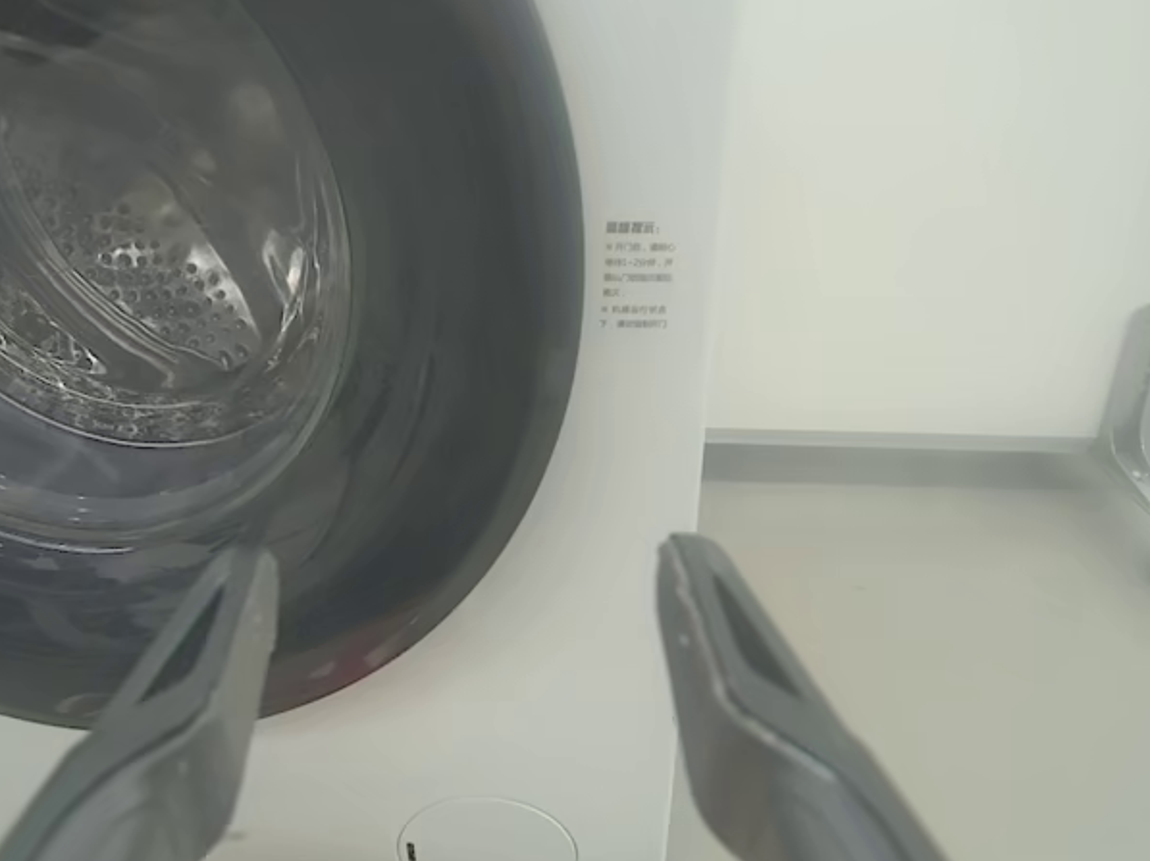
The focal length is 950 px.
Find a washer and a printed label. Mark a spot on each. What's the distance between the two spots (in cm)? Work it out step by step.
Washer: at (54, 97), depth: about 40.4 cm
Printed label: at (636, 257), depth: about 36.9 cm
Offset across the image: about 25.3 cm
Depth offset = 40.4 - 36.9 = 3.5 cm
Straight-line distance = sqrt(offset across the image^2 + depth offset^2) = sqrt(25.3^2 + 3.5^2) = 25.5 cm
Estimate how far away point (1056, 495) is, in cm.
95.4
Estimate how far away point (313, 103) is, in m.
0.322
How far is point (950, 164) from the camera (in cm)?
86.1
